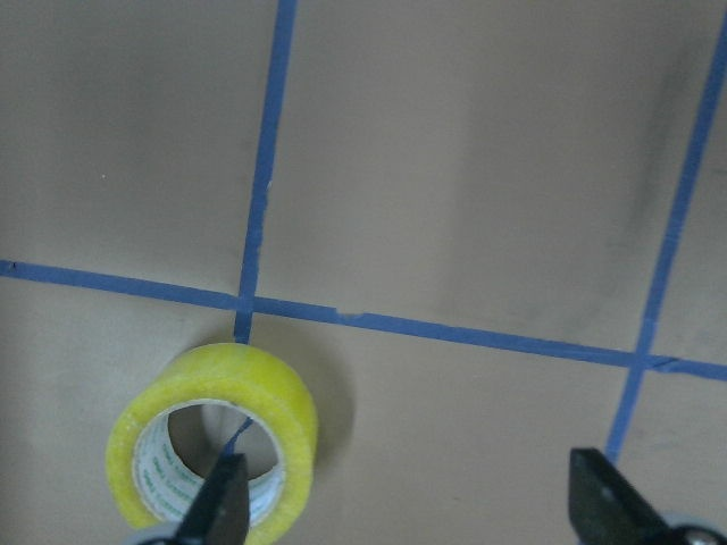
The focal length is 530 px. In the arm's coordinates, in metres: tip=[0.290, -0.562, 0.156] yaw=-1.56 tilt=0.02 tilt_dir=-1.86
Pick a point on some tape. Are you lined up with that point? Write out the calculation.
Tape: pixel (152, 485)
Where the gripper would land: (381, 340)
Gap right in the image: about -0.131 m
Gap up in the image: about -0.072 m
Image right, in the arm's axes = (cos(yaw), sin(yaw)) = (cos(-1.56), sin(-1.56)) = (0.011, -1.000)
Image up, in the arm's axes = (-sin(yaw), cos(yaw)) = (1.000, 0.011)
Move = gap right * image right + gap up * image up = -0.131 * (0.011, -1.000) + (-0.072) * (1.000, 0.011) = (-0.073, 0.130) m
Goal = tip + move = (0.290, -0.562) + (-0.073, 0.130) = (0.217, -0.432) m
Distance to move = sqrt((-0.073)^2 + 0.130^2) = 0.149 m
Lined up (within 0.02 m)? 0.149 >= 0.02, so no
